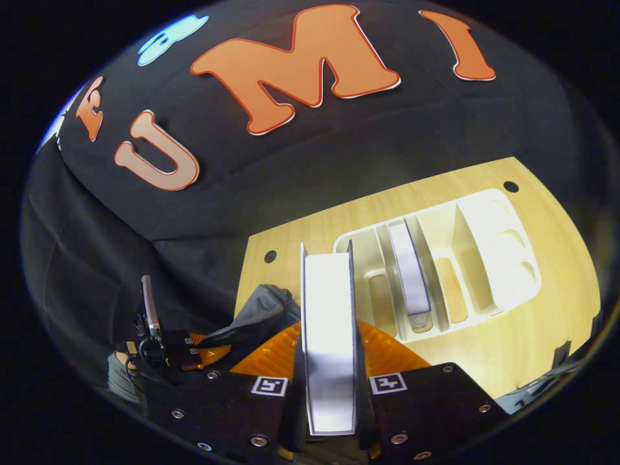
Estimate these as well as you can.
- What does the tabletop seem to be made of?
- Light-coloured wood
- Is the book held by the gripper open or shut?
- The book in the gripper is shut.
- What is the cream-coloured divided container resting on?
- It is resting on the light wooden table.
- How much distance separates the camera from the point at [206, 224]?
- 77.3 cm.
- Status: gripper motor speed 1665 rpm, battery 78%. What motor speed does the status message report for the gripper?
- The reported gripper motor speed is 1665 rpm.
